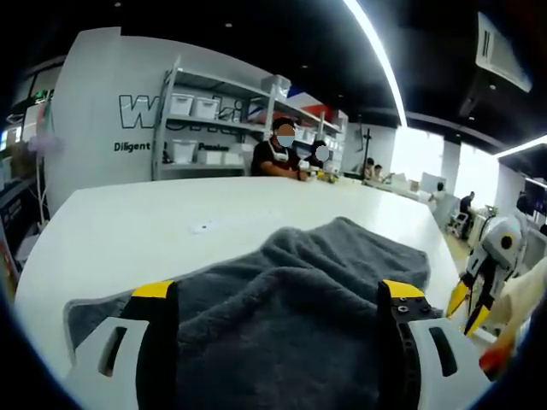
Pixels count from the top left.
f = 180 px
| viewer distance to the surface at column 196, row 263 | 0.9ft |
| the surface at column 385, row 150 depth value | 17.4ft |
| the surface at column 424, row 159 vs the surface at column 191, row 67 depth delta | 8.2ft |
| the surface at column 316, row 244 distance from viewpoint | 1.2ft |
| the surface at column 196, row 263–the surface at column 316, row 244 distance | 0.8ft |
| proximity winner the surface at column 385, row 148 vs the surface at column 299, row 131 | the surface at column 299, row 131 |
